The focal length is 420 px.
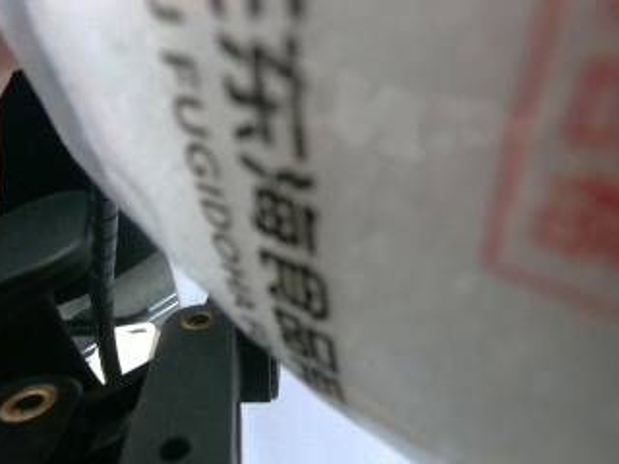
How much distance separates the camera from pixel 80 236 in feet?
0.76

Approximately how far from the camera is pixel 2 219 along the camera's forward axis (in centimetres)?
27.8

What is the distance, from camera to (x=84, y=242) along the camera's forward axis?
0.23 m

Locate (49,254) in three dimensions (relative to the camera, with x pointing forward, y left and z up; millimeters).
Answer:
(224, 140, -12)

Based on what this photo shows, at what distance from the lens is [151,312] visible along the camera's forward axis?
1271 mm

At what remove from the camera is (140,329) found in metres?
1.17

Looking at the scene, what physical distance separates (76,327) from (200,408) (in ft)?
4.77

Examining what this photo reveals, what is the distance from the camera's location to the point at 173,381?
73mm

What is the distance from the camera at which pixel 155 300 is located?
4.338 feet

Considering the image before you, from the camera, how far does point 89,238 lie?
23.4 cm

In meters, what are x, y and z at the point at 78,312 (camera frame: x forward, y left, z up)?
(1.382, 0.764, -0.266)
